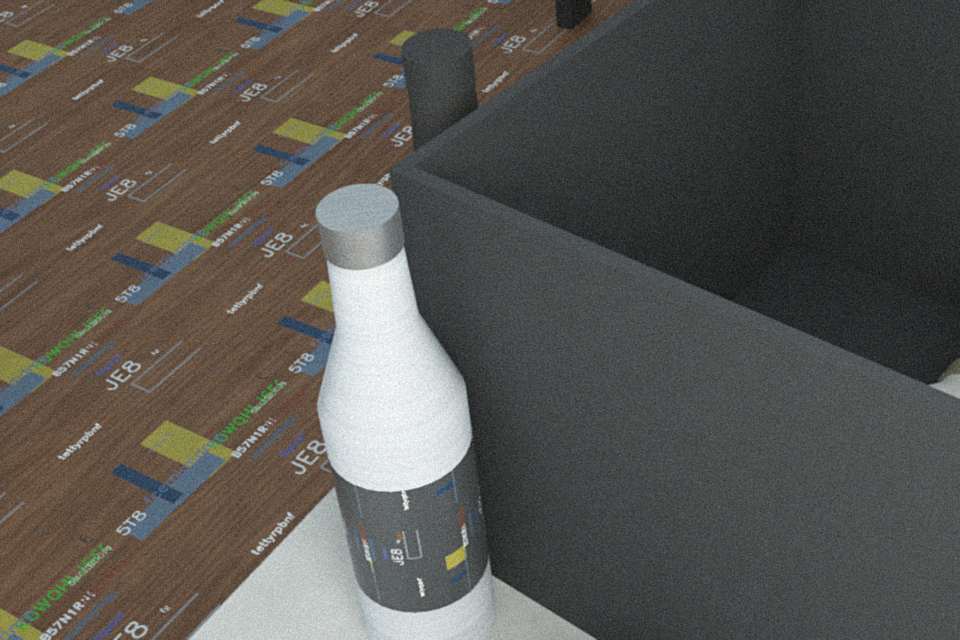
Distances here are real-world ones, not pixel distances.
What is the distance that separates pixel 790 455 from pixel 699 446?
0.041 meters

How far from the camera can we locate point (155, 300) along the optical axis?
2123 mm

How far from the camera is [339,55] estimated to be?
2.634 metres

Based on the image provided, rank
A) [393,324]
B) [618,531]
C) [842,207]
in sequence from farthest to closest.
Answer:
[842,207], [618,531], [393,324]

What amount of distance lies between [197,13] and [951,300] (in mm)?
2252

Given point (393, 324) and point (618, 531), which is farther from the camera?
point (618, 531)

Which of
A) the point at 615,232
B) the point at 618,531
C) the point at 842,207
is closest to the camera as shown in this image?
the point at 618,531

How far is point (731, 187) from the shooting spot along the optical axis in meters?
0.767

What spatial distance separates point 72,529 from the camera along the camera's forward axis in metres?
1.783

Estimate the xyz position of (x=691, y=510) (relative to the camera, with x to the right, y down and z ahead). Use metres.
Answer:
(0.080, 0.072, 0.548)

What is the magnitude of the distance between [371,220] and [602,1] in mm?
2265

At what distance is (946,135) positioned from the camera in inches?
29.08

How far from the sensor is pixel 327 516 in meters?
0.725

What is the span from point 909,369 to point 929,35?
0.566 ft

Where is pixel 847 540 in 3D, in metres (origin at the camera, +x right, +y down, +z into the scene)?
(0.125, 0.075, 0.496)

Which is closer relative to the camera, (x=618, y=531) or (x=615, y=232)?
(x=618, y=531)

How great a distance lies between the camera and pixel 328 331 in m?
2.030

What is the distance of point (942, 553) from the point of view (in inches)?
18.39

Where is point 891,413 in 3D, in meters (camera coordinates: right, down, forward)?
(0.127, 0.029, 0.448)

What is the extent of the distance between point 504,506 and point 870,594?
0.187 metres

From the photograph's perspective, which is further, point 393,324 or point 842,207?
point 842,207

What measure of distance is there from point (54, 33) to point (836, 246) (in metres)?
2.286

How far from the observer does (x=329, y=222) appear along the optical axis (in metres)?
0.518
